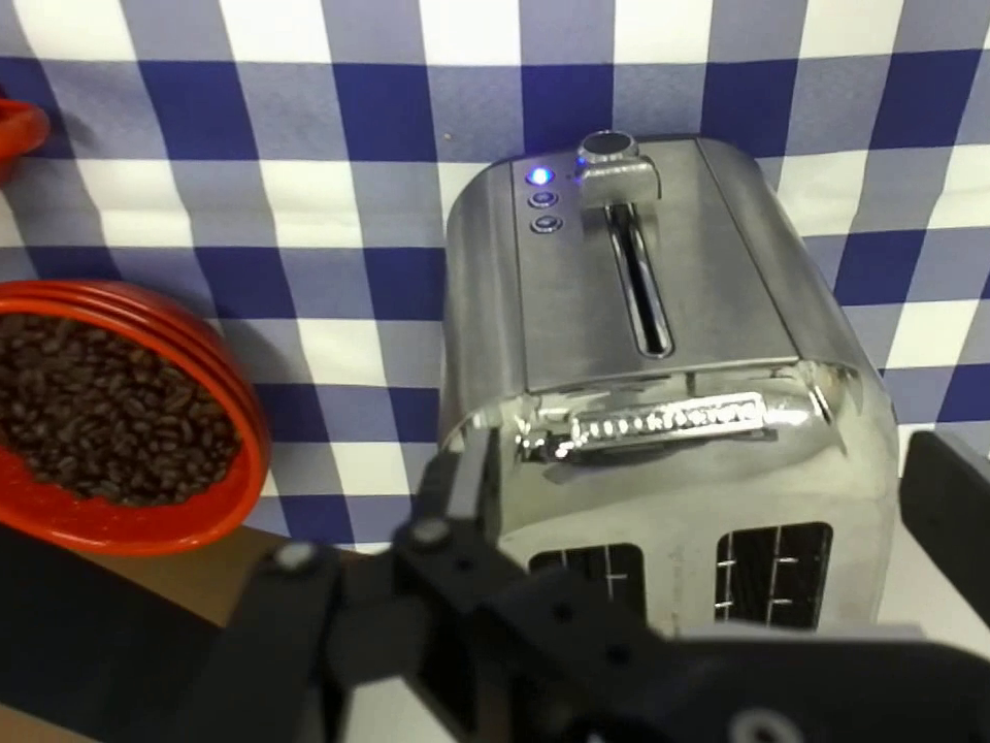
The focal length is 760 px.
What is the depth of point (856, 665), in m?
0.091
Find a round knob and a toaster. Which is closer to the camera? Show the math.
Round knob: pixel (608, 146), depth ≈ 29.6 cm
Toaster: pixel (659, 362), depth ≈ 22.0 cm
Compare the depths: 22.0 < 29.6
Answer: toaster
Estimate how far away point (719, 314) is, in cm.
23.1
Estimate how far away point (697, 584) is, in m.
0.239
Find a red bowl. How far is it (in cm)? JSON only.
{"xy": [90, 524], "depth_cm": 39.9}
